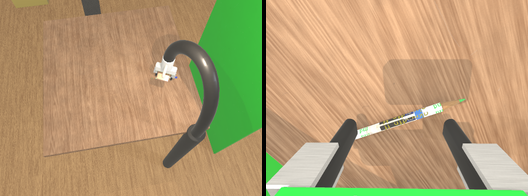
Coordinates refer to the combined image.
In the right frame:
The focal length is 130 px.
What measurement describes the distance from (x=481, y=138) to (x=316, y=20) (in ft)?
0.652

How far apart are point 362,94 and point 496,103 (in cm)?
13.5

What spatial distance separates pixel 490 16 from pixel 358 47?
0.110 metres

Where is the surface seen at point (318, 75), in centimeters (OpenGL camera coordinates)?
(-7.4, 2.1, -12.0)

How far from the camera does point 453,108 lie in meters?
0.132

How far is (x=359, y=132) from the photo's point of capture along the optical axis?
5.27 inches

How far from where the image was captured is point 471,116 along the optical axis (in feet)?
0.444

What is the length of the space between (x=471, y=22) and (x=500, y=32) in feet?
0.086

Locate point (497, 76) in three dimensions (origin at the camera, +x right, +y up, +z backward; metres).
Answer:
(0.094, 0.020, -0.119)

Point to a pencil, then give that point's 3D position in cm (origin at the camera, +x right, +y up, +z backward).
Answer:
(406, 118), at (1.0, -2.0, -12.6)

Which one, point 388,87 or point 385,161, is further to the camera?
point 385,161

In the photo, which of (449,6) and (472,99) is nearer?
(449,6)

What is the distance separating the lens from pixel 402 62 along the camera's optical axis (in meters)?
0.115

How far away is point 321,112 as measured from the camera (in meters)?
0.135

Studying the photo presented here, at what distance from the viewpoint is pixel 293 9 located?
10.1cm

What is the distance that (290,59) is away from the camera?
115 millimetres

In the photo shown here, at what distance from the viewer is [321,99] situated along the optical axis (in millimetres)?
129
